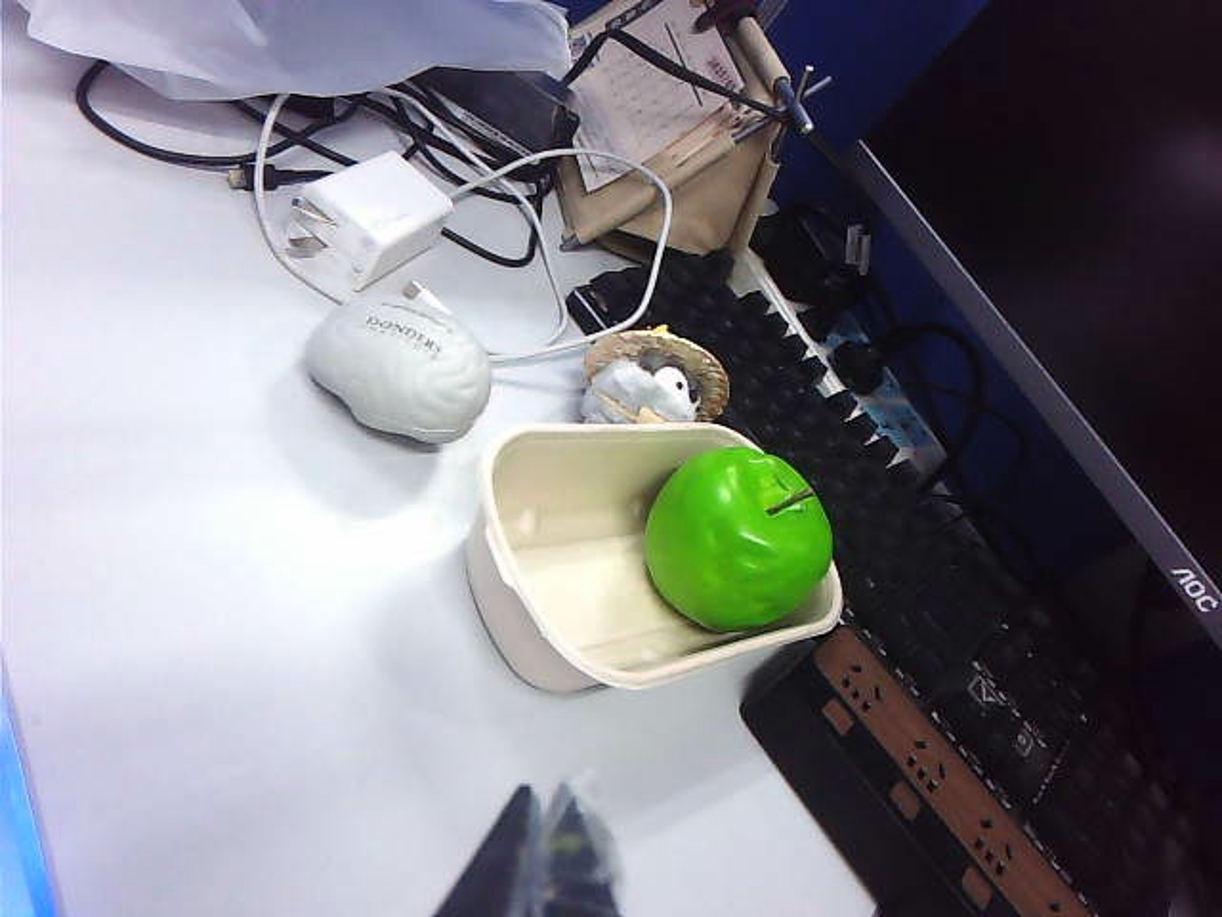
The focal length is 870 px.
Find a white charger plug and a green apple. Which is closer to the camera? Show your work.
White charger plug: at (375, 211), depth ≈ 40.1 cm
Green apple: at (736, 530), depth ≈ 36.3 cm
Compare the depths: 36.3 < 40.1
Closer to the camera: green apple
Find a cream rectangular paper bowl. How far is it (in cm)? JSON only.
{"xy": [575, 612], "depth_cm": 36.9}
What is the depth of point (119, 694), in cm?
25.2
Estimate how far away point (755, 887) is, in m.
0.340
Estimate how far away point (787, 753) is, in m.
0.380
